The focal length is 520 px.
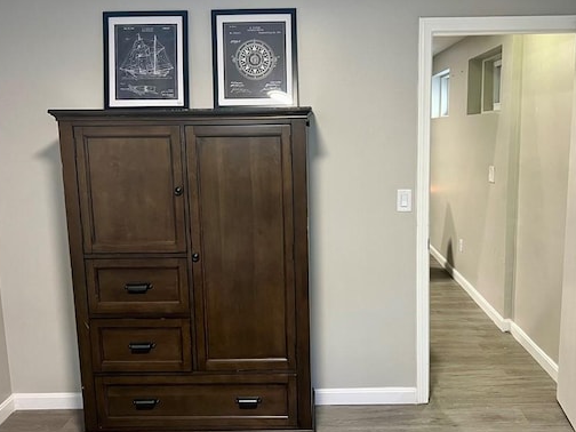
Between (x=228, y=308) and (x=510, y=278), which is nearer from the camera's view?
(x=228, y=308)

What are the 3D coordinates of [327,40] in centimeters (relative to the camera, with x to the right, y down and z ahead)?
(20, -88, 263)

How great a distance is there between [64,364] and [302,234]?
1.64 metres

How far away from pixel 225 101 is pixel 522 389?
2.34m

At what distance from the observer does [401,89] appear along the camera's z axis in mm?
2641

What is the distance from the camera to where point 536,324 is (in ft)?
11.1

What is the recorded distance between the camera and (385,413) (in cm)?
282

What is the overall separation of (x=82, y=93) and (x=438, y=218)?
171 inches

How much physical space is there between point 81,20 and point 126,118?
768 millimetres

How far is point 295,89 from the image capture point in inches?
104

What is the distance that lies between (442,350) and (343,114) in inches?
74.1

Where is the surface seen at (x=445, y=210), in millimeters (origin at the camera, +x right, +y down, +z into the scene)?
(1725, -56, 5649)

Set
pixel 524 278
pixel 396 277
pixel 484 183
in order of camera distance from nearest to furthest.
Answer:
1. pixel 396 277
2. pixel 524 278
3. pixel 484 183

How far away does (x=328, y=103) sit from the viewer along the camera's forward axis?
267 cm

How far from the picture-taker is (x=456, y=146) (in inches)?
203

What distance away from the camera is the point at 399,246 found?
2770 mm

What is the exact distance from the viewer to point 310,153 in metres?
2.71

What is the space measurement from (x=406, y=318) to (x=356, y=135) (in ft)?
3.39

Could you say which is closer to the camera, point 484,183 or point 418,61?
point 418,61

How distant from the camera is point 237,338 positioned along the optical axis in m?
2.45

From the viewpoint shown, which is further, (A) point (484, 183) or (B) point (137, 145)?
(A) point (484, 183)

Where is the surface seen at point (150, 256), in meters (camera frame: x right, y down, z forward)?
(-0.62, 0.18, 2.39)

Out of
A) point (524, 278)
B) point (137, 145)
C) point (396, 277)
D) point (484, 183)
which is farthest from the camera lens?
point (484, 183)
